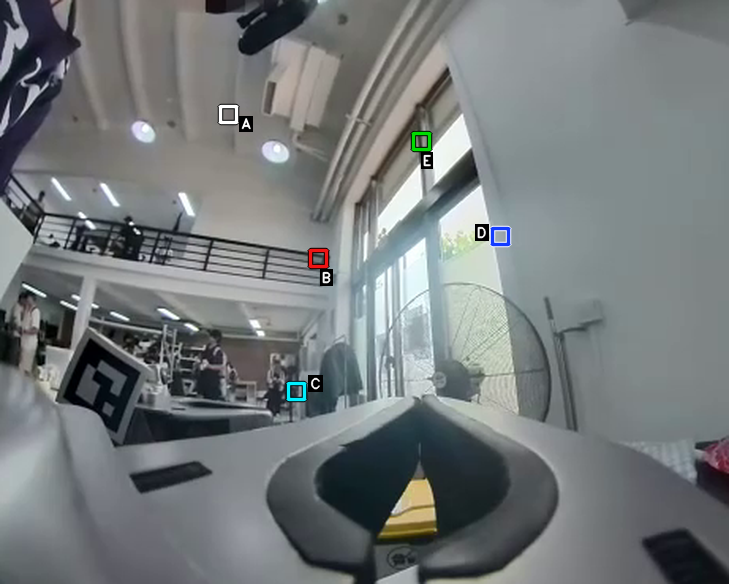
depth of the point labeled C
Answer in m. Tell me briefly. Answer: 5.12m.
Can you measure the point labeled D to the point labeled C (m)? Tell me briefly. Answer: Estimated: 5.20m.
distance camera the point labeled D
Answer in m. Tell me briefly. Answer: Somewhere near 1.09m.
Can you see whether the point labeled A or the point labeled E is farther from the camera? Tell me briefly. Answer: The point labeled A is the more distant one.
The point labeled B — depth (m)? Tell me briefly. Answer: Somewhere near 5.79m.
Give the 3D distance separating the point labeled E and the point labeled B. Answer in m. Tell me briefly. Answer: About 3.73m.
